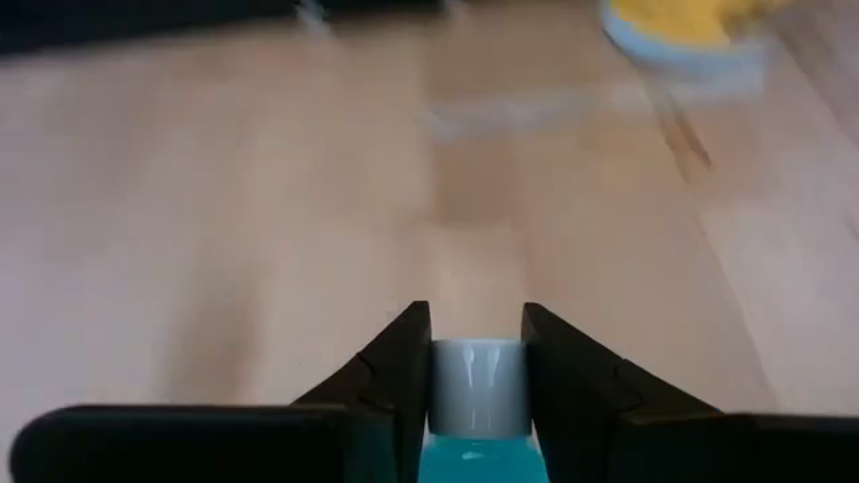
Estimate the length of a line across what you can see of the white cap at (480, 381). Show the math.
Physical span ≈ 1.9 cm
Edges: (480, 340), (480, 438)
Span in pixels = 438 - 340 = 98 px
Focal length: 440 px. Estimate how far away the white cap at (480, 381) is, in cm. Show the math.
Depth = focal length · physical span / span in pixels = 440 · 1.9 / 98 = 8.5 cm
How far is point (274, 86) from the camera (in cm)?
29.5
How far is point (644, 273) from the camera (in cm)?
20.7
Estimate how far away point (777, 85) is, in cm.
25.3
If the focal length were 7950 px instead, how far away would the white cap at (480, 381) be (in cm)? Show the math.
Depth = focal length · physical span / span in pixels = 7950 · 1.9 / 98 = 154.1 cm
